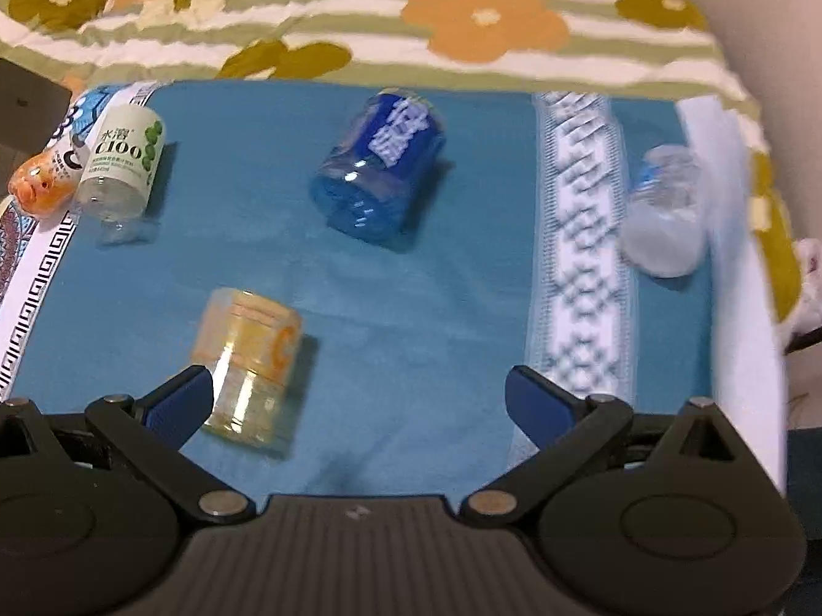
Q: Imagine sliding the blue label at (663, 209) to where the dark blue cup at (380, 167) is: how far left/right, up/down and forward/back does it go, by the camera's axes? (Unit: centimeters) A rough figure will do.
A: 18 cm to the left, 3 cm up and 5 cm forward
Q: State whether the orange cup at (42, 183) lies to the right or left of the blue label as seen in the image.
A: left
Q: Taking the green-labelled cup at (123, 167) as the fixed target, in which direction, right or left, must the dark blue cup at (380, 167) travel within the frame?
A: left
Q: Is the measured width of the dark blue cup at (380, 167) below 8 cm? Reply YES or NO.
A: YES
